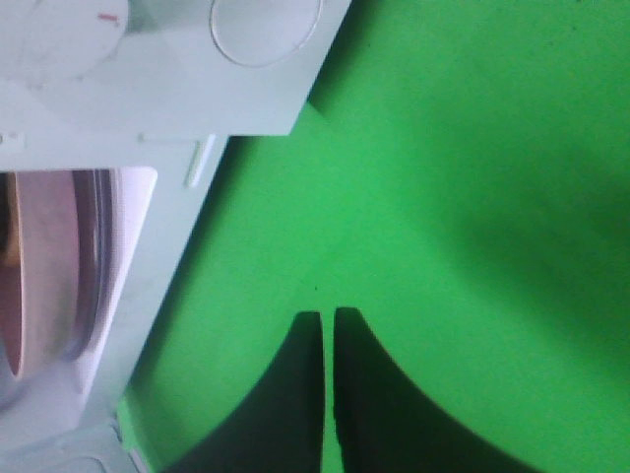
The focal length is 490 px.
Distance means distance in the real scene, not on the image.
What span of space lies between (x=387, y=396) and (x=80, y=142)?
0.111 meters

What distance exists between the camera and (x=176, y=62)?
0.134 metres

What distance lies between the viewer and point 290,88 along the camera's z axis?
15.9 cm

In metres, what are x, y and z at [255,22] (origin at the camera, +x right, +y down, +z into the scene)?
(-0.016, -0.053, 0.135)

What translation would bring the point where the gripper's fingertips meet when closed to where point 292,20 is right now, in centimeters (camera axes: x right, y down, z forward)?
(-0.7, -8.7, 2.0)

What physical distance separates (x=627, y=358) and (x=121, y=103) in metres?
0.147

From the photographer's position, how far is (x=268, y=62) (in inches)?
5.80

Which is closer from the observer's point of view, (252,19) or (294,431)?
(294,431)

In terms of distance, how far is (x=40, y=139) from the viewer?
134 millimetres

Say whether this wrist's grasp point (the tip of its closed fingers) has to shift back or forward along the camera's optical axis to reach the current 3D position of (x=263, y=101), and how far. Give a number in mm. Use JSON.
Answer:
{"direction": "forward", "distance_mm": 37}

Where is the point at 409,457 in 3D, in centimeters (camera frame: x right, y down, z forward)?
(1.2, 3.1, 6.4)

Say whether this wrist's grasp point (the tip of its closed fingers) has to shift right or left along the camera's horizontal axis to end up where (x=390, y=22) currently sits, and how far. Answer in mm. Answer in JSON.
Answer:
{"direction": "right", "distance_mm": 25}

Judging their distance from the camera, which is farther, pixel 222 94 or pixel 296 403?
pixel 222 94

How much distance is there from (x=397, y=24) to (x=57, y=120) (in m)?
0.110

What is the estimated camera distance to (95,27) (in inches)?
3.96

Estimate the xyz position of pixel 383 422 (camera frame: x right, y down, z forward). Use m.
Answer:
(0.010, 0.030, 0.073)

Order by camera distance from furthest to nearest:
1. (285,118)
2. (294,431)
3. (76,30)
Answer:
(285,118), (76,30), (294,431)

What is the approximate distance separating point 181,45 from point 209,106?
0.074 feet

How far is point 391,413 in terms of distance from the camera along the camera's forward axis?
7.6cm

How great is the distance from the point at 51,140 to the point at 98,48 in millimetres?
43

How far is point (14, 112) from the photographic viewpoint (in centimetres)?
12.2

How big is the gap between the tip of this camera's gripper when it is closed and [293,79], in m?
0.084

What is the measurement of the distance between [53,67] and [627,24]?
0.129 m

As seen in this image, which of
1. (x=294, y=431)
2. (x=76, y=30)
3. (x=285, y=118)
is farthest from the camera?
(x=285, y=118)

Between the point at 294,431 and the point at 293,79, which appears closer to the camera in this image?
the point at 294,431

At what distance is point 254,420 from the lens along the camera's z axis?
0.073 metres

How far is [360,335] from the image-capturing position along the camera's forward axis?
102 mm
